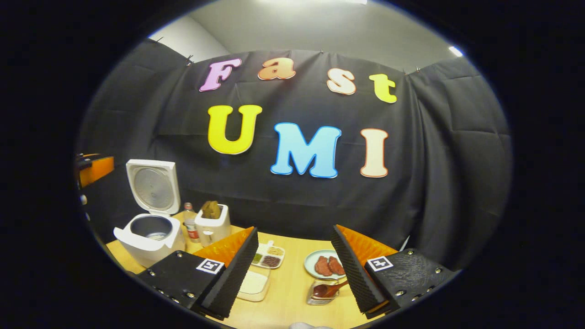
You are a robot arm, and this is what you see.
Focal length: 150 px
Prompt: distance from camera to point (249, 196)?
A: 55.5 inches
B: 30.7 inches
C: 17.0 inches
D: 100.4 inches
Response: B

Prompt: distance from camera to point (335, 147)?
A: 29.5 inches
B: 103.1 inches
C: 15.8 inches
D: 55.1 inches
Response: A

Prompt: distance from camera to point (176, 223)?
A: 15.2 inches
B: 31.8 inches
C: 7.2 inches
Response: A

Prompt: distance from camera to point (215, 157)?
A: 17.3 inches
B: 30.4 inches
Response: B

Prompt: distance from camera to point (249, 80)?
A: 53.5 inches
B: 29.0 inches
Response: B

